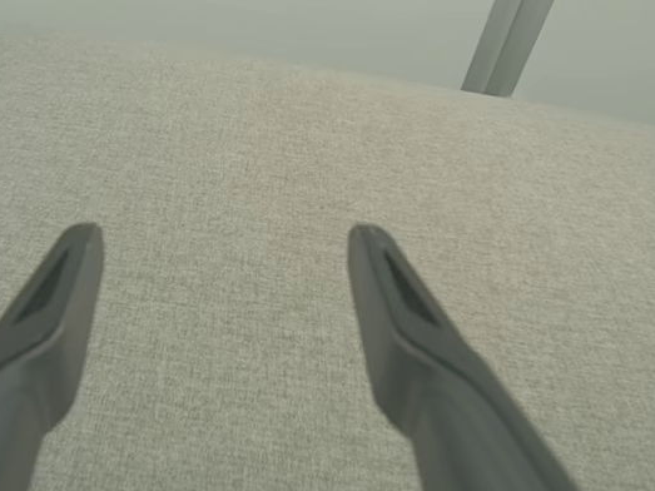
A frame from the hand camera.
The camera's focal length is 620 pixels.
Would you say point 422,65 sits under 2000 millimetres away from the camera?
yes
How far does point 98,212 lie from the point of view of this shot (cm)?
approx. 25.5 centimetres
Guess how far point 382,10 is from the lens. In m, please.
approx. 0.731 metres
